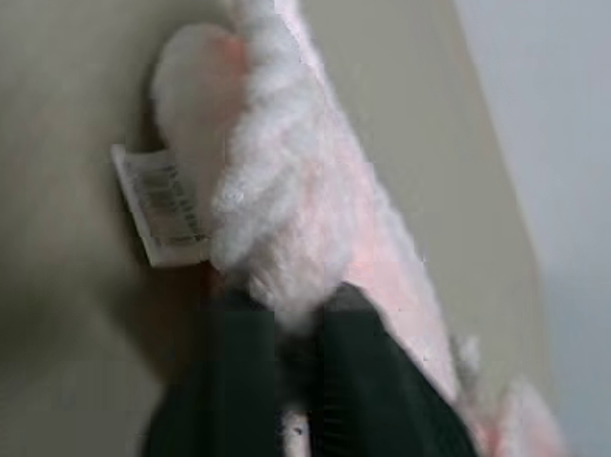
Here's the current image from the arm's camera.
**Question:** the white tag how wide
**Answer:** 0.011 m

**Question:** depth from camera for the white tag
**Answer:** 0.118 m

